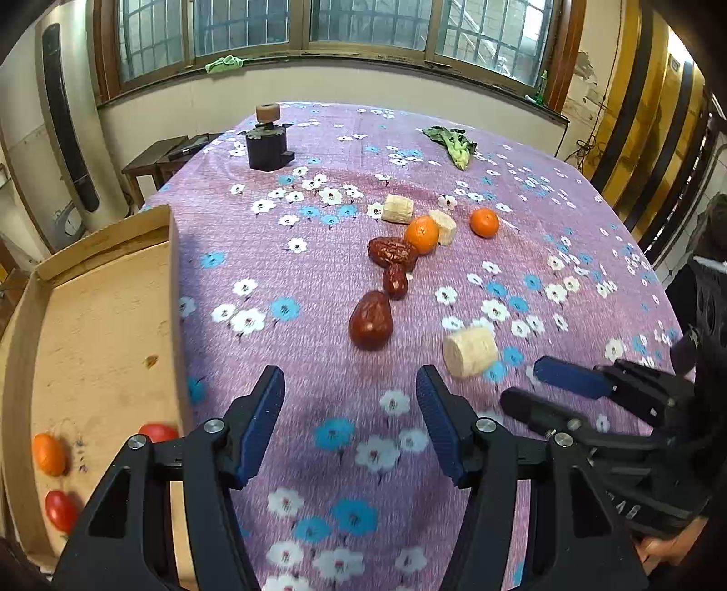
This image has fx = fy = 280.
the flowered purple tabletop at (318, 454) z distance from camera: 15.0 centimeters
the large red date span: 4.4 centimeters
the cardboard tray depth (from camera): 16.3 centimeters
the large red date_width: 2.9 centimeters
